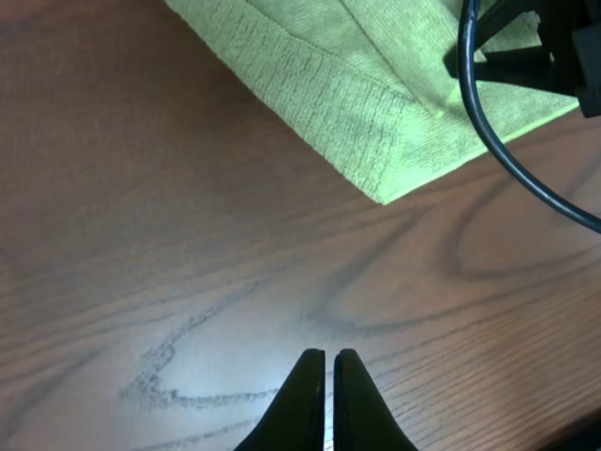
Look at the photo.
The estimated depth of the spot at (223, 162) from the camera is 0.251m.
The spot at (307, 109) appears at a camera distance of 0.243m.
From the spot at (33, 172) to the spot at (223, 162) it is 0.104m.
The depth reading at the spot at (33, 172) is 0.236m.
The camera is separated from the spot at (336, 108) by 0.248m.
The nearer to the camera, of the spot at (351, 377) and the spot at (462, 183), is the spot at (351, 377).
